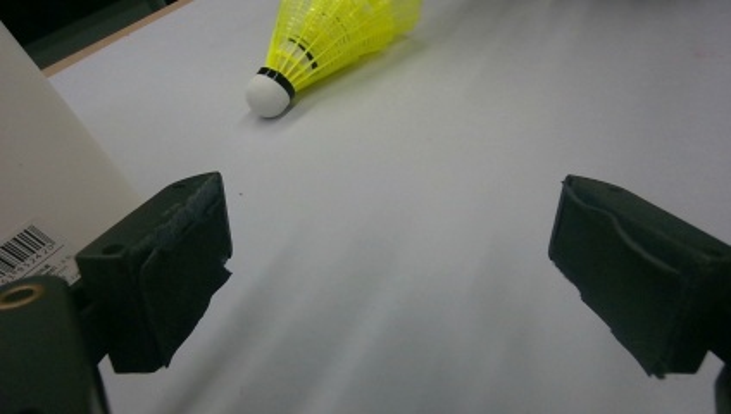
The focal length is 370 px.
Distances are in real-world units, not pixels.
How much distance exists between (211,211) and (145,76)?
0.290 meters

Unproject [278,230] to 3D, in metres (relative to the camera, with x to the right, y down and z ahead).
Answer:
(-0.039, 0.011, 0.172)

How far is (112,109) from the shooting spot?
0.280 meters

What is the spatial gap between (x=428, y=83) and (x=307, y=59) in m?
0.077

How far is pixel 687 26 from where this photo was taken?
242 mm

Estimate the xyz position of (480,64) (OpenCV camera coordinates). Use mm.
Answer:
(77, -94, 246)

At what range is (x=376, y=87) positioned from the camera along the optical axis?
24.6 centimetres

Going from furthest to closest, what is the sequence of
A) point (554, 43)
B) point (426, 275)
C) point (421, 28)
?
1. point (421, 28)
2. point (554, 43)
3. point (426, 275)

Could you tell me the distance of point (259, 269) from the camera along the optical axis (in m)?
0.158

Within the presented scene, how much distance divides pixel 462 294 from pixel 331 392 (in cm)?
5.7

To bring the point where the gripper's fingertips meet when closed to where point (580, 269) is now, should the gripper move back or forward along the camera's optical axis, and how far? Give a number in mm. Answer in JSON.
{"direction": "back", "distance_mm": 30}

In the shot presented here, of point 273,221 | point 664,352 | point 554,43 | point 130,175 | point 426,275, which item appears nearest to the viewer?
point 664,352

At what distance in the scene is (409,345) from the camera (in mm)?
127

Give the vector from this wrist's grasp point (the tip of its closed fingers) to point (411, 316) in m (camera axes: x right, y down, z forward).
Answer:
(0.006, 0.033, 0.022)

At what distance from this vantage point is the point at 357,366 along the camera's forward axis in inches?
4.91

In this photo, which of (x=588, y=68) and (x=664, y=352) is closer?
(x=664, y=352)

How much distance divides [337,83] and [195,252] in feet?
0.657

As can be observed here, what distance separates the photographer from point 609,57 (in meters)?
0.230

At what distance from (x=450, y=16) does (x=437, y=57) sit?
0.231ft

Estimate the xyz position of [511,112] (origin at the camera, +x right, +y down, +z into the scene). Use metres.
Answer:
(0.082, -0.052, 0.206)

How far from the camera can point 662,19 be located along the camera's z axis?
0.829ft

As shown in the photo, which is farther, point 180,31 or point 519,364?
point 180,31

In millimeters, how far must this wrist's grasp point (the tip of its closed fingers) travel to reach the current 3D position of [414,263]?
41

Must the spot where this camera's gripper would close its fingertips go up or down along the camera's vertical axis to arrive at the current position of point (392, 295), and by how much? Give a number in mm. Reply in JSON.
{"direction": "down", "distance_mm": 27}

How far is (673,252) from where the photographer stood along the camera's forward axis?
0.062 m

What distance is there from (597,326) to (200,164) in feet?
0.673
